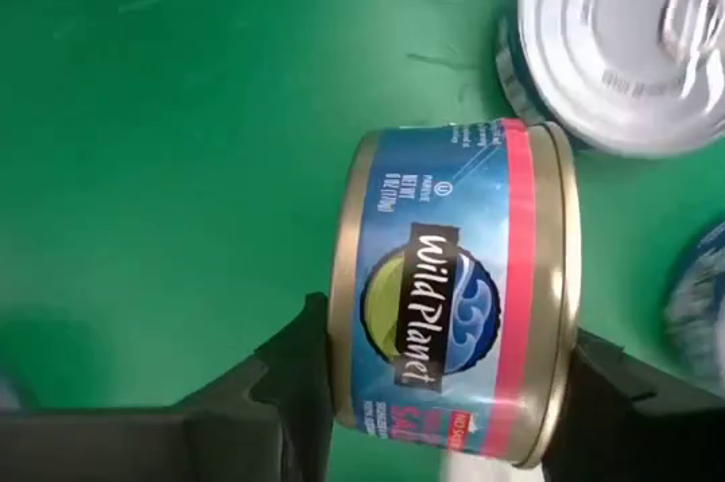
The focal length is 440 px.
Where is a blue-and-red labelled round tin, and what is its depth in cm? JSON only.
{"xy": [456, 288], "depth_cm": 7.8}
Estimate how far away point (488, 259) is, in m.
0.08
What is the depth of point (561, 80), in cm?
13.8
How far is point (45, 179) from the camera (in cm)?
17.6
